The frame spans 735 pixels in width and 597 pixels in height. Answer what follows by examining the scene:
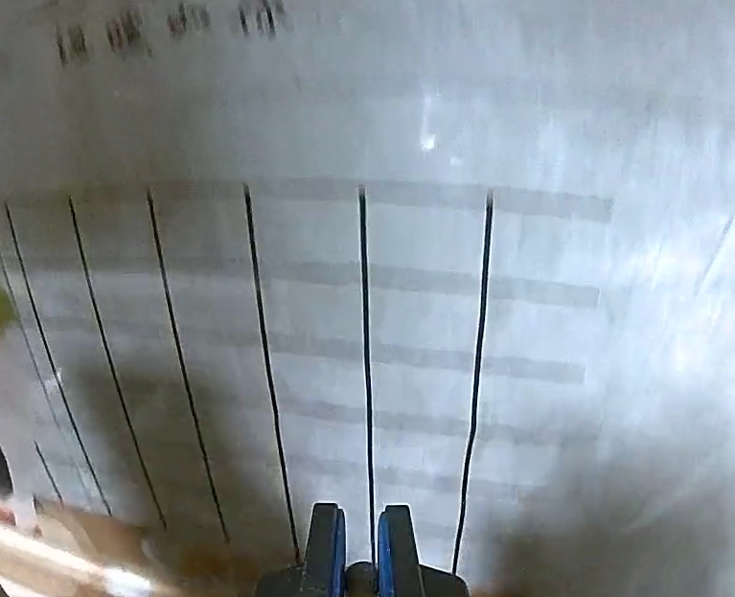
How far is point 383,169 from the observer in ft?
0.61

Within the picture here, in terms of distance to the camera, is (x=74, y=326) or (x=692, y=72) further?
(x=74, y=326)

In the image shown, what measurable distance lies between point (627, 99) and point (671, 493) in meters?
0.16

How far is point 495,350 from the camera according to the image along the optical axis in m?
0.20

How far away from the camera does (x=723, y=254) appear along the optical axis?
169 mm

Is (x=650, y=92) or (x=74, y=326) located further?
(x=74, y=326)

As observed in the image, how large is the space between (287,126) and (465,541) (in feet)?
0.63

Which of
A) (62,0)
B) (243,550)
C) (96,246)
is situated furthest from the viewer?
(243,550)

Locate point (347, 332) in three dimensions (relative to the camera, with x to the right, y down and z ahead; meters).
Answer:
(-0.007, 0.013, 0.217)

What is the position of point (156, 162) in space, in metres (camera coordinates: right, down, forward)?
(-0.077, -0.051, 0.203)

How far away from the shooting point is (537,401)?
21.0 centimetres

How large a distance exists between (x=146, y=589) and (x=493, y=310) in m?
0.29

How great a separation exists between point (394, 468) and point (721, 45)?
20.2 cm

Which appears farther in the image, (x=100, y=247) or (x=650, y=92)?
(x=100, y=247)

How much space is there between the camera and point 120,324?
0.24 meters

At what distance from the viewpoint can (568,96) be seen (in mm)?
162

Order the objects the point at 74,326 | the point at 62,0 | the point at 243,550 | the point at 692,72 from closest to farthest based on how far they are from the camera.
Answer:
the point at 692,72, the point at 62,0, the point at 74,326, the point at 243,550

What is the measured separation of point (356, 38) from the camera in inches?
6.68

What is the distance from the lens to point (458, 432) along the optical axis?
0.23 m

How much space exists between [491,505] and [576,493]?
0.123ft

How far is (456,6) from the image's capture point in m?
0.16

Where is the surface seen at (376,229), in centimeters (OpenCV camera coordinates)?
(0.3, -2.3, 19.6)

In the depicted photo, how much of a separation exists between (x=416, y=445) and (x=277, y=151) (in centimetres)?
12.6
